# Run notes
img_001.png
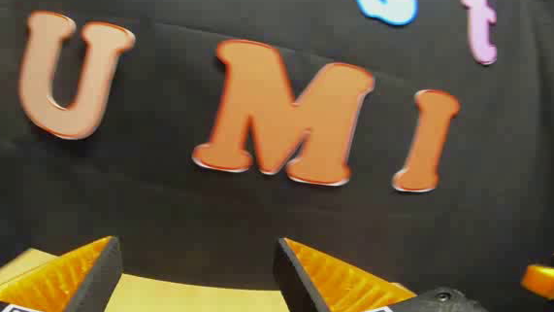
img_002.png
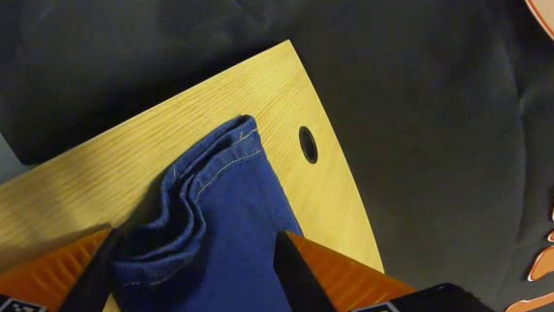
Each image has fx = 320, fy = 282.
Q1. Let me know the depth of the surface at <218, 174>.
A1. Relative to the camera, the surface at <218, 174> sits at a depth of 210 mm.

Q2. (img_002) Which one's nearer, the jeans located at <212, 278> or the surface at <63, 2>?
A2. Between the jeans located at <212, 278> and the surface at <63, 2>, the lens is nearest to the jeans located at <212, 278>.

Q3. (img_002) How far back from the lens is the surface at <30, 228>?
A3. In camera coordinates, the surface at <30, 228> has a depth of 100 mm.

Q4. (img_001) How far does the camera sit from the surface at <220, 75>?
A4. The surface at <220, 75> sits 677 mm from the camera.

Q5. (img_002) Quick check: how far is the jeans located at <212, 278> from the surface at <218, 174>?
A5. Going straight from the jeans located at <212, 278> to the surface at <218, 174> covers 80 mm.

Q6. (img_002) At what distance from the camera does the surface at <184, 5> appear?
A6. The scene depth at the surface at <184, 5> is 441 mm.

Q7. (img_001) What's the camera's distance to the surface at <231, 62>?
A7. From the lens, the surface at <231, 62> is about 670 mm away.

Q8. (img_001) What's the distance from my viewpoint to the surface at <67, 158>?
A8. Judging by eye, the surface at <67, 158> is 643 mm from the camera.

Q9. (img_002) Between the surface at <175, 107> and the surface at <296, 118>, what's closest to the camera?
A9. Of the two, the surface at <175, 107> and the surface at <296, 118>, the one nearest the camera is the surface at <175, 107>.

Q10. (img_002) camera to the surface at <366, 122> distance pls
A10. The camera sees the surface at <366, 122> at a depth of 550 mm.

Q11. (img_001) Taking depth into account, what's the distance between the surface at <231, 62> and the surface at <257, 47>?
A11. Taking depth into account, the surface at <231, 62> and the surface at <257, 47> are 76 mm apart.

